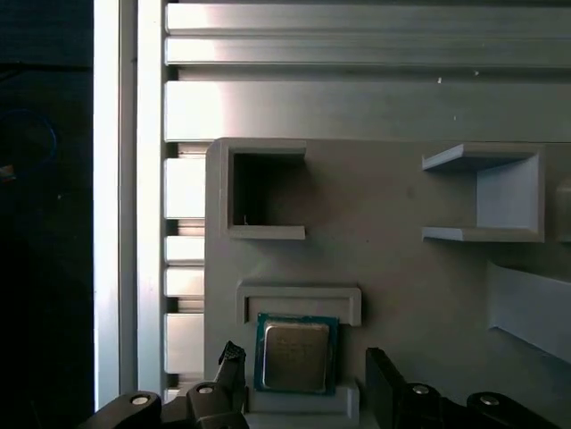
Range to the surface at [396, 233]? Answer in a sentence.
Along the camera's viewing axis, the surface at [396, 233] is 17.6 cm out.
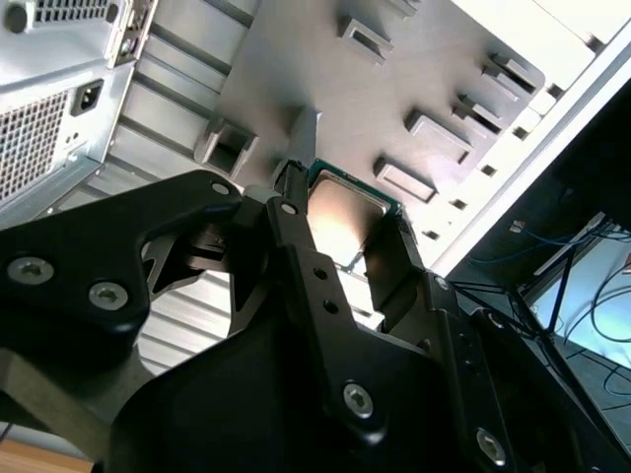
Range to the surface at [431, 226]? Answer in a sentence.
Along the camera's viewing axis, the surface at [431, 226] is 38.3 cm out.
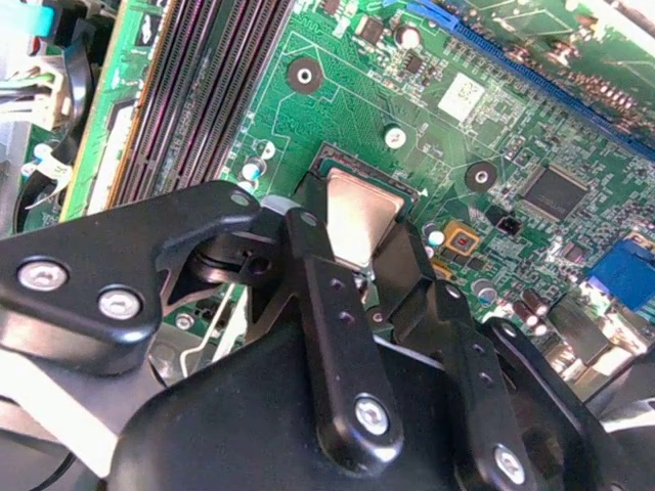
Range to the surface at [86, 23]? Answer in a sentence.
Along the camera's viewing axis, the surface at [86, 23] is 11.3 cm out.
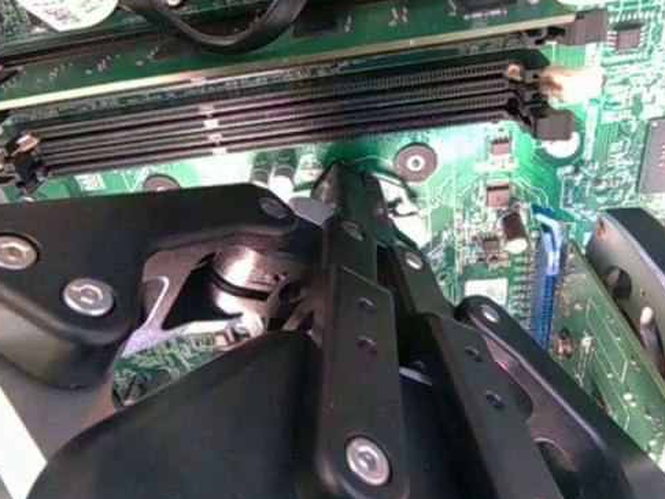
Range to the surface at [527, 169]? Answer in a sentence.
Along the camera's viewing axis, the surface at [527, 169] is 15.5 cm out.
